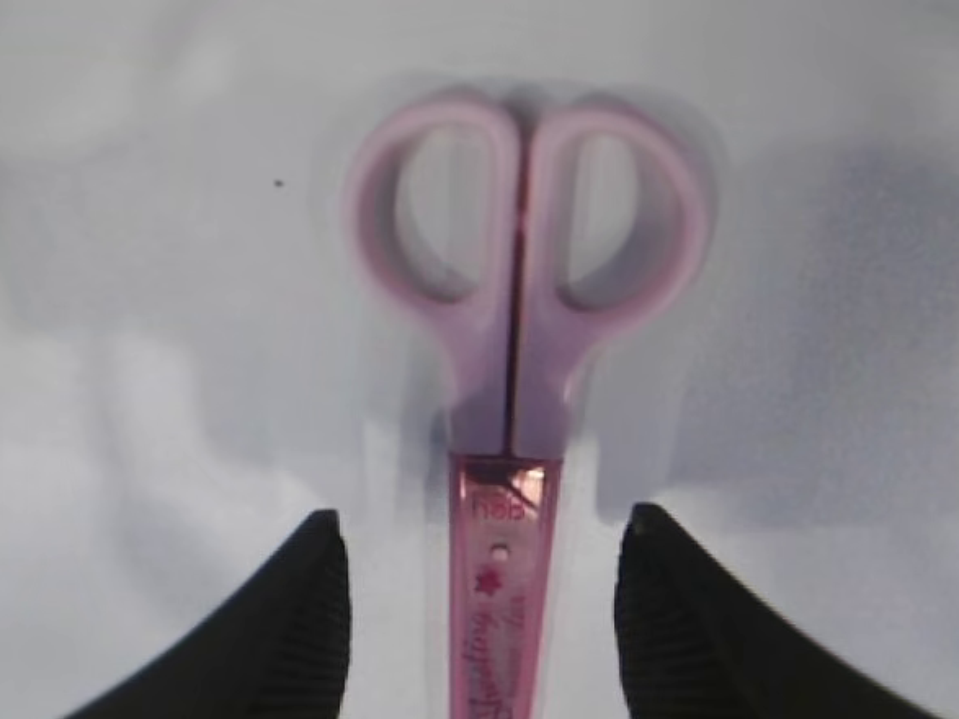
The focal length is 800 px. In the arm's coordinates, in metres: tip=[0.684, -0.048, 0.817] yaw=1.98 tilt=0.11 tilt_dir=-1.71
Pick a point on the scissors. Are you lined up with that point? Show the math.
Scissors: pixel (513, 491)
Going straight down, the gripper lands at: (482, 492)
Gap right in the picture ≈ 0.006 m
Gap up in the picture ≈ 0.001 m
Picture right, in the arm's axes = (cos(yaw), sin(yaw)) = (cos(1.98), sin(1.98)) = (-0.398, 0.917)
Picture up, in the arm's axes = (-sin(yaw), cos(yaw)) = (-0.917, -0.398)
Move = gap right · picture right + gap up · picture up = 0.006 · (-0.398, 0.917) + 0.001 · (-0.917, -0.398) = (-0.003, 0.005) m
Goal = tip + move = (0.684, -0.048) + (-0.003, 0.005) = (0.681, -0.043) m
Distance to move = √((-0.003)² + 0.005²) = 0.006 m
Lined up (within 0.02 m)? 0.006 < 0.02, so yes
